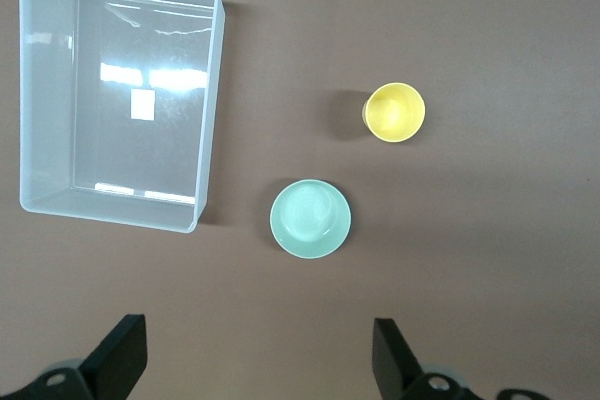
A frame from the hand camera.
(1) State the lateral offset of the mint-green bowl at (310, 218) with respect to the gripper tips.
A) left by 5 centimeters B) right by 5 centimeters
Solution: B) right by 5 centimeters
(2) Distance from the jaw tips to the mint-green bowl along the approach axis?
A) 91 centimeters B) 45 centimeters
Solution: B) 45 centimeters
